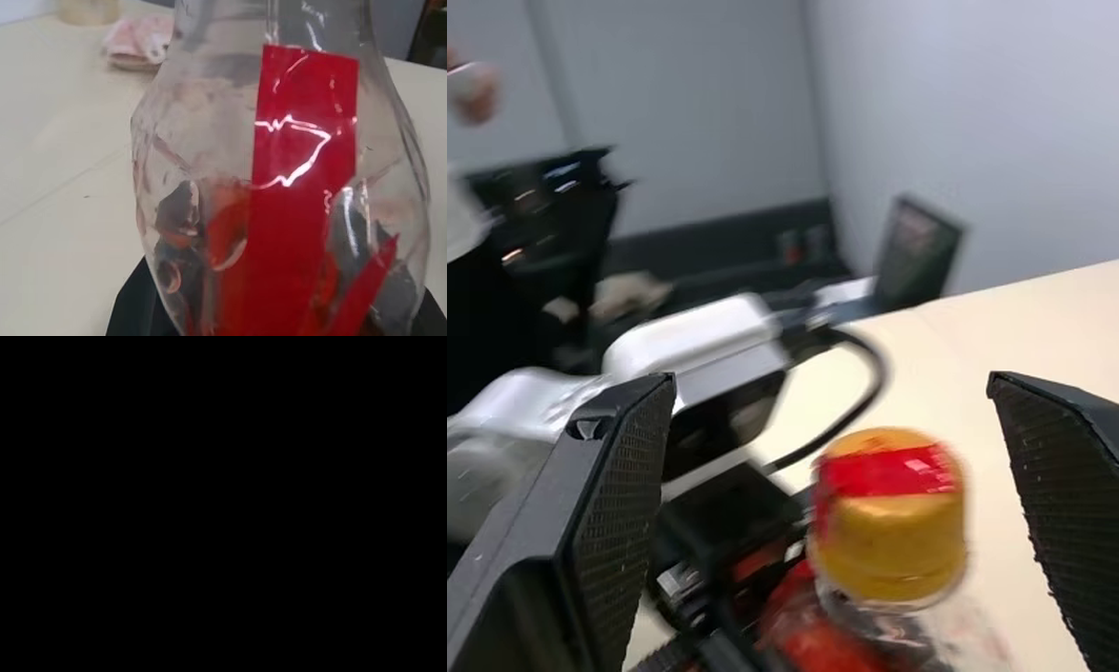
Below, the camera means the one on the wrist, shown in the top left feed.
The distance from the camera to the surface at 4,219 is 11.5 in.
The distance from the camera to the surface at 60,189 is 12.7 in.
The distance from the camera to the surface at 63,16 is 26.9 in.
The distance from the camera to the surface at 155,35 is 20.3 in.
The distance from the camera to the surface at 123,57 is 20.1 in.
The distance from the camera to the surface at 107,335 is 2.5 in.
